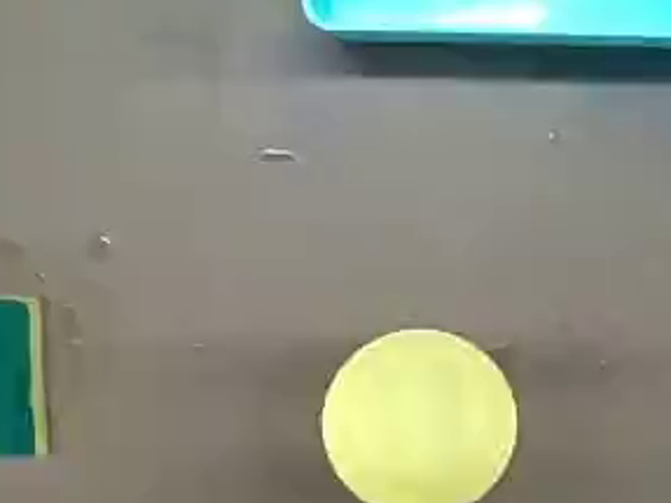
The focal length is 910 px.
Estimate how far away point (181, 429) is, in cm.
60.5
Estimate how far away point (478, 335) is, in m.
0.590
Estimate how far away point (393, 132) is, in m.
0.568
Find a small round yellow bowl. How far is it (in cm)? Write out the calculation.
Position in the image: (419, 408)
Opposite edges: (321, 424), (515, 424)
Size in the image = 515 - 321 = 194 px
True size ≈ 11.9 cm
Distance = focal length × true size / size in the image = 910 × 11.9 / 194 = 55.8 cm
